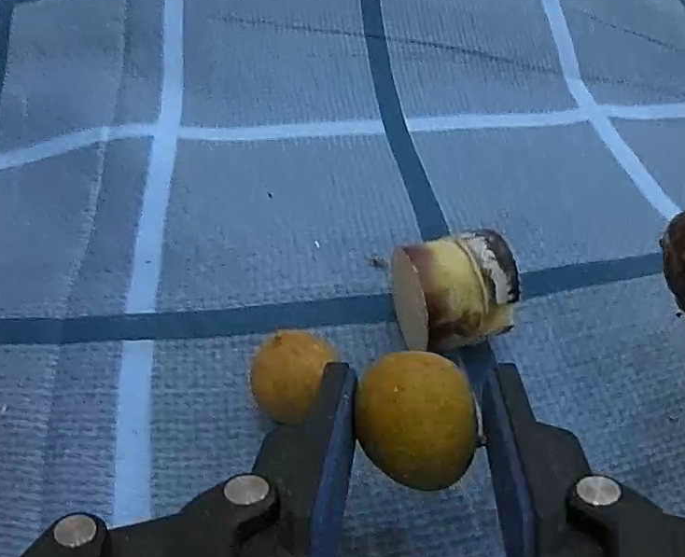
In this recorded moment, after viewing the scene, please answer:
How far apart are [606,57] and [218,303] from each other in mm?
245

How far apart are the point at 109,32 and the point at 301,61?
0.348ft

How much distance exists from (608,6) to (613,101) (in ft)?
0.224

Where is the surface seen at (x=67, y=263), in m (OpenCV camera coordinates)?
(-0.103, -0.004, 0.197)

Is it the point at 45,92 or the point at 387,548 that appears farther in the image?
the point at 45,92

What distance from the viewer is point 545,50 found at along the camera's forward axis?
27.8 centimetres

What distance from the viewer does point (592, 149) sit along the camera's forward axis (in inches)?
9.62

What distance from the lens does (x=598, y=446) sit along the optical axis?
0.147 meters

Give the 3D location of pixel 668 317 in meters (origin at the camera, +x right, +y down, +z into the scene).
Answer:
(0.111, 0.015, 0.174)

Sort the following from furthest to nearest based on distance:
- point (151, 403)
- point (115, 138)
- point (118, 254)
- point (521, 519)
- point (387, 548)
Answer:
point (115, 138), point (118, 254), point (151, 403), point (387, 548), point (521, 519)

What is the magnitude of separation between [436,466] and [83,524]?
0.065m

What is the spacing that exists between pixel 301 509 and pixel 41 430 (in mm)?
111

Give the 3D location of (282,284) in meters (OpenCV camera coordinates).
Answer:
(-0.020, 0.002, 0.190)

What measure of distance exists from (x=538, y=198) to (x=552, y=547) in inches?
6.87

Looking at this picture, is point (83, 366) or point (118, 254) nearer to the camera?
point (83, 366)

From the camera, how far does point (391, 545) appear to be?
13.2 cm

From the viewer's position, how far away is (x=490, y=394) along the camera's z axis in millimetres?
108

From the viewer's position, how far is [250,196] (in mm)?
219

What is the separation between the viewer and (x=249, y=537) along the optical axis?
76mm

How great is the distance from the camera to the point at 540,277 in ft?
0.628

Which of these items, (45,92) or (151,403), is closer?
(151,403)

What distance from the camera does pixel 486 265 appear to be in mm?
156

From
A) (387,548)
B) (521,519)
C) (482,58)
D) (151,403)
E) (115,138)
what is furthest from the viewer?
(482,58)
